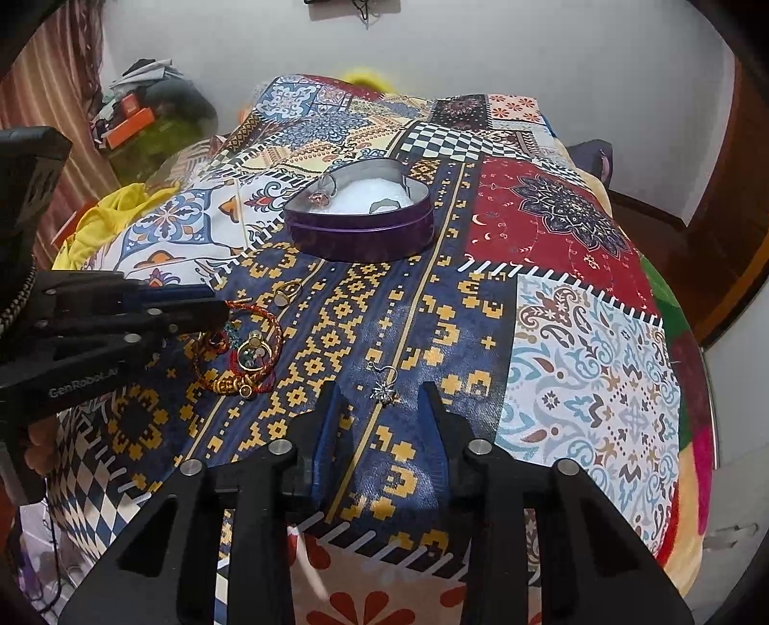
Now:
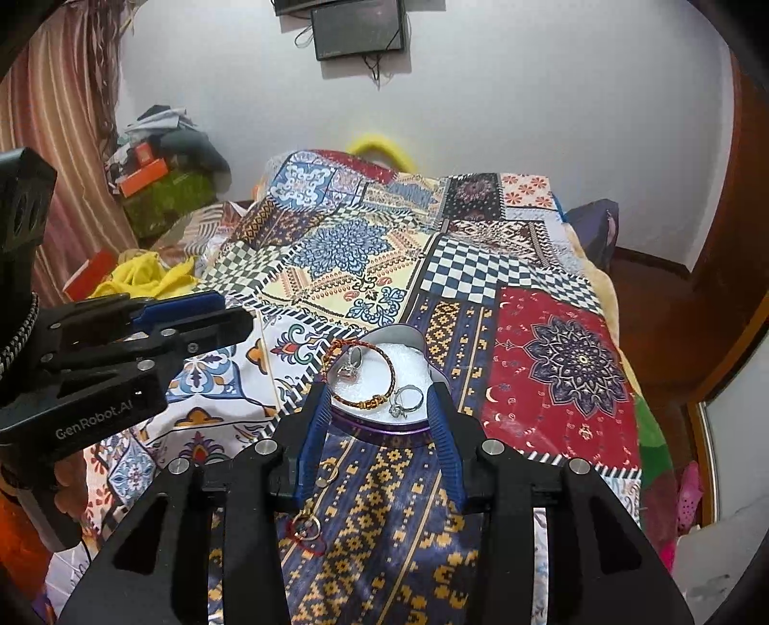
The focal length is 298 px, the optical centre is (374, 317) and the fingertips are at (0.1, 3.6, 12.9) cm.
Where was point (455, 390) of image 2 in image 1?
[438, 216]
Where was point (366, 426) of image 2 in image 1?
[336, 229]
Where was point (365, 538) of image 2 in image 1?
[328, 360]
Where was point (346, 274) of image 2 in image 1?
[326, 143]
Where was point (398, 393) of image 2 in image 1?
[374, 206]
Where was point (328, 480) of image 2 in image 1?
[289, 298]
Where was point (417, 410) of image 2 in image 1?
[395, 213]
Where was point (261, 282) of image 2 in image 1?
[241, 159]
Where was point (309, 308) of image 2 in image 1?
[287, 168]
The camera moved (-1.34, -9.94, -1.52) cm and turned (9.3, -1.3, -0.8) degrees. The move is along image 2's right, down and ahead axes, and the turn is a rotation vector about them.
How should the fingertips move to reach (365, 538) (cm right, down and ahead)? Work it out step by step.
Match in image 1: (328, 360)
Lens distortion: too large to triangulate
Depth by eye: about 15.3 cm
Right of the camera: about -0.6 cm
Down from the camera: about 14.2 cm
Offset = (right, down, depth) - fingertips = (-0.6, 14.2, 15.3) - (0.1, 3.6, 12.9) = (-0.7, 10.6, 2.4) cm
Between the fingers? no
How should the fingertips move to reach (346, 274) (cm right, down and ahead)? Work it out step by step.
Match in image 1: (326, 143)
Lens distortion: too large to triangulate
Depth by eye: about 34.0 cm
Right of the camera = (x - centre x) * depth / focal length = (346 - 374) * 34.0 / 298 = -3.2 cm
Down from the camera = (y - centre y) * depth / focal length = (274 - 317) * 34.0 / 298 = -4.9 cm
Offset = (right, down, depth) - fingertips = (-3.2, -4.9, 34.0) - (0.1, 3.6, 12.9) = (-3.3, -8.5, 21.1) cm
Between the fingers? no
